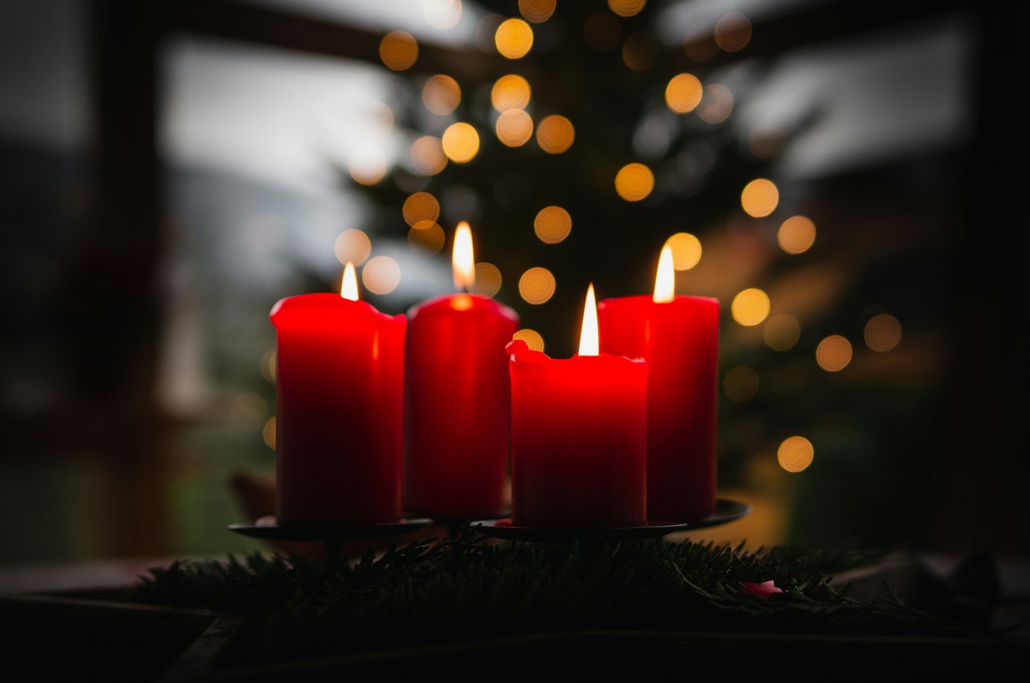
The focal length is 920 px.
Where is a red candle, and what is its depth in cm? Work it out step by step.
Pixel: (458, 401)
Edge pixels: (453, 518), (463, 222)
Apparent size = √((463 - 453)² + (518 - 222)²) = 296 px
Actual size ≈ 15.2 cm
Depth = focal length · actual size / apparent size = 920 · 15.2 / 296 = 47.2 cm
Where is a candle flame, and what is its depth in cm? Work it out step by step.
Pixel: (589, 326)
Edge pixels: (589, 355), (591, 282)
Apparent size = √((591 - 589)² + (355 - 282)²) = 73 px
Actual size ≈ 3.3 cm
Depth = focal length · actual size / apparent size = 920 · 3.3 / 73 = 41.6 cm
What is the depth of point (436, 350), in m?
0.469
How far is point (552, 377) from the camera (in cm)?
39.6
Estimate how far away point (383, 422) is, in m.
0.435
